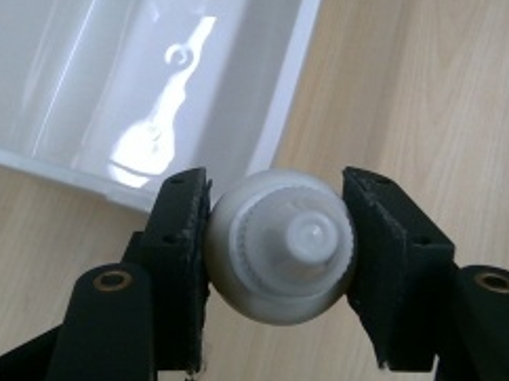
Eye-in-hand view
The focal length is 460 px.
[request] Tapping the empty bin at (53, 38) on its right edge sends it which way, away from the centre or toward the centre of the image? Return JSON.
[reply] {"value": "away from the centre"}
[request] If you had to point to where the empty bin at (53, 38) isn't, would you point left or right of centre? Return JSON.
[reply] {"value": "right"}
